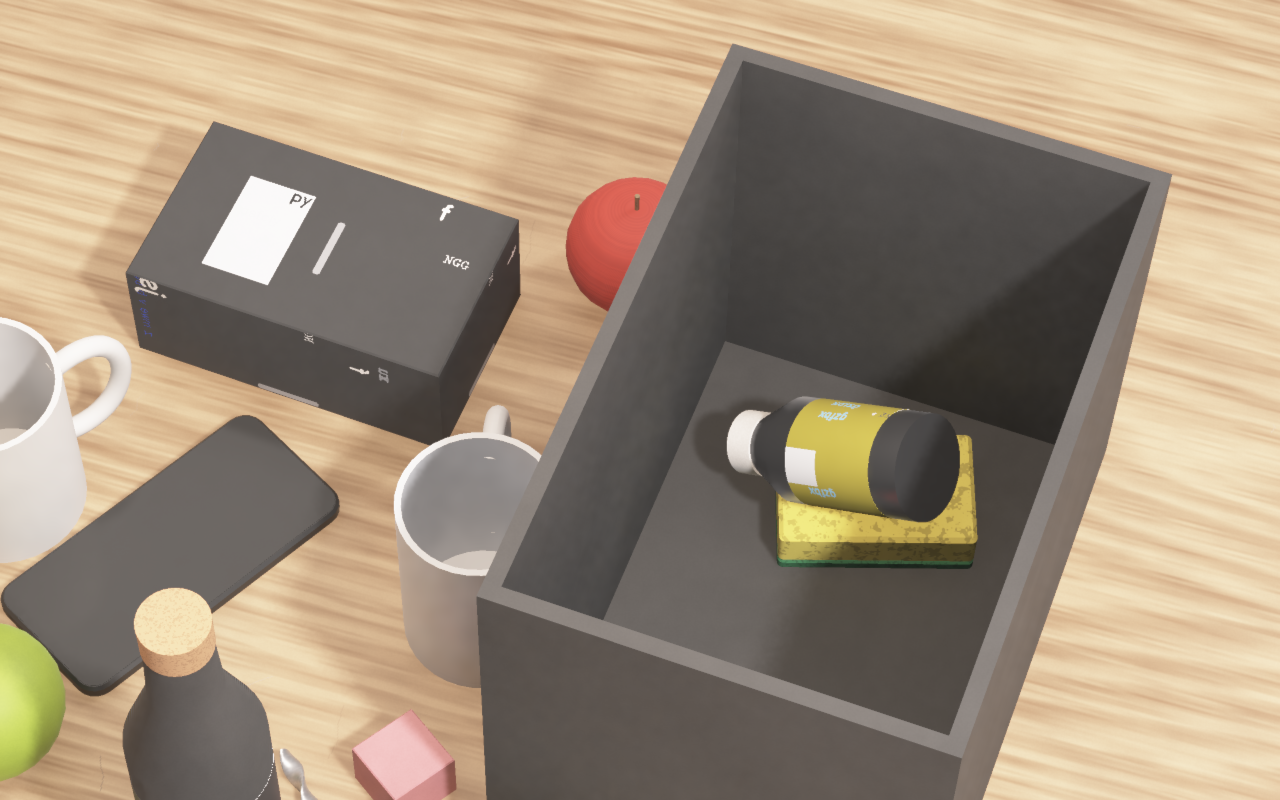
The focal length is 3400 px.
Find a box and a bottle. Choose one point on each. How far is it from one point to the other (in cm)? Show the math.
Box: at (326, 283), depth ≈ 160.9 cm
Bottle: at (851, 456), depth ≈ 152.7 cm
Gap across the image ≈ 25.6 cm
Depth gap = 160.9 − 152.7 = 8.2 cm
Distance = √(gap across the image² + depth gap²) = √(25.6² + 8.2²) = 26.9 cm
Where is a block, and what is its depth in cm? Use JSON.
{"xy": [404, 762], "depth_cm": 150.9}
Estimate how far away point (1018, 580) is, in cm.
134.4
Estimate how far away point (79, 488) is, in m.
1.600
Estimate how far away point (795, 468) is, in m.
1.548
